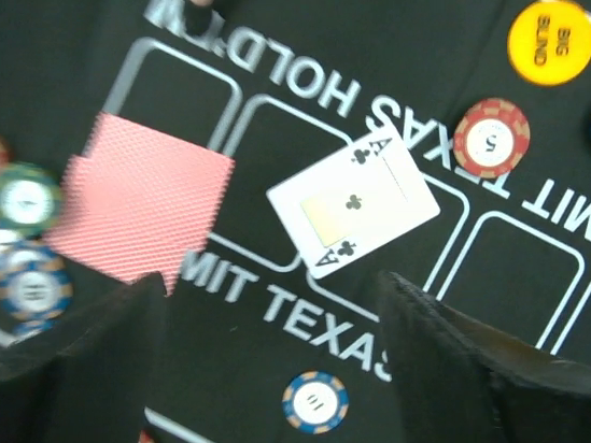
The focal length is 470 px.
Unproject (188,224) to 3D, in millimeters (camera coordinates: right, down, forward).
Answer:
(-67, 2, 292)

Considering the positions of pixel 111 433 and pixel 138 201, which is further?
pixel 138 201

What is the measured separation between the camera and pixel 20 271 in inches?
11.27

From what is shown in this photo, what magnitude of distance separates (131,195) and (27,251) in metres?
0.075

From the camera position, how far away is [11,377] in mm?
65

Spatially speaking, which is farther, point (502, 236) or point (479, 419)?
point (502, 236)

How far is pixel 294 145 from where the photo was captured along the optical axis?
0.947ft

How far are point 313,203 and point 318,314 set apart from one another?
7.0 cm

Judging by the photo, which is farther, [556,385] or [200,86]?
[200,86]

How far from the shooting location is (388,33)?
0.284 metres

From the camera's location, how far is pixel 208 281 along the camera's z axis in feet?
0.965

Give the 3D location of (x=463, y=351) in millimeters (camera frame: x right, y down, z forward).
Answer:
(31, 24, 87)

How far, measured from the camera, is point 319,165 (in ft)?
0.948

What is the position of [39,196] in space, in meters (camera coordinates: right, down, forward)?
(-0.154, -0.015, 0.272)

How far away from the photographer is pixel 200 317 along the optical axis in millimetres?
295

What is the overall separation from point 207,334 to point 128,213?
0.302ft

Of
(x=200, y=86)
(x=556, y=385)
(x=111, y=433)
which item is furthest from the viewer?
(x=200, y=86)

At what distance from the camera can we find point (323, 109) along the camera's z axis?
0.942 ft

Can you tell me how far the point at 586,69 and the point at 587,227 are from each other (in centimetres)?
9.4

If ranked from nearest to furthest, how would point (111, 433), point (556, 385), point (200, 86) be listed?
point (556, 385), point (111, 433), point (200, 86)

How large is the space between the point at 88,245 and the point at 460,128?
0.238 m

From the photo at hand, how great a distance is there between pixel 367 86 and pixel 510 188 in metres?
0.107

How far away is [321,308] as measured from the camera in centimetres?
29.4
